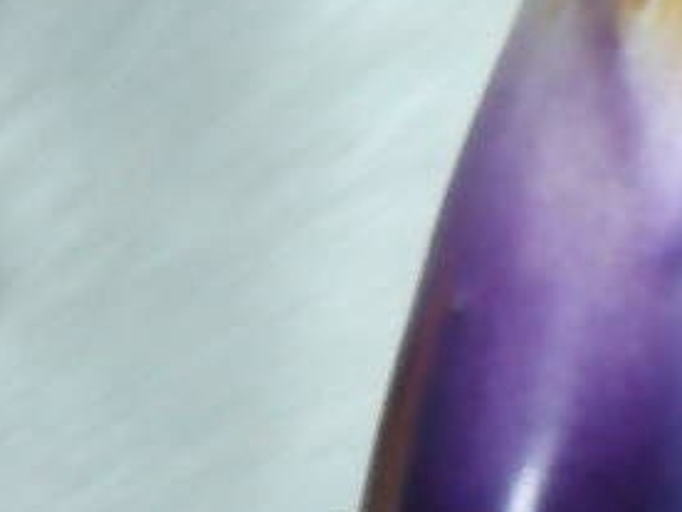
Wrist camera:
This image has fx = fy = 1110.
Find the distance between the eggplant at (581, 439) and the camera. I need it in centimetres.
I'd estimate 8.3 centimetres.

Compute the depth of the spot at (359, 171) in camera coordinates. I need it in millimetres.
About 272 millimetres from the camera.

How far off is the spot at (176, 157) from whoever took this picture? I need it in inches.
About 10.8 inches.

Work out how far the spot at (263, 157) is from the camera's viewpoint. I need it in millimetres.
273 millimetres from the camera.

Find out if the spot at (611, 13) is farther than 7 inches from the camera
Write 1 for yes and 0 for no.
0

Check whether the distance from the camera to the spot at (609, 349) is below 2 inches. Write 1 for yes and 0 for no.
0

